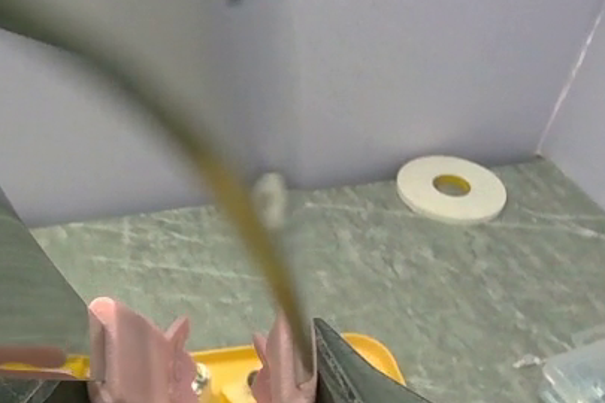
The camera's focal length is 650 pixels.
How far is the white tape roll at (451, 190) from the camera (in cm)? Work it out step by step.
Physical size ≈ 12.1 cm
Edges: (397, 176), (504, 203)
Apparent size = √((504 - 397)² + (203 - 176)²) = 110 px
Distance = focal length × physical size / apparent size = 650 × 12.1 / 110 = 71.5 cm
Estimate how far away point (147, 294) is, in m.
0.61
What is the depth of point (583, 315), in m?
0.60
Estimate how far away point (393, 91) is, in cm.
71.8
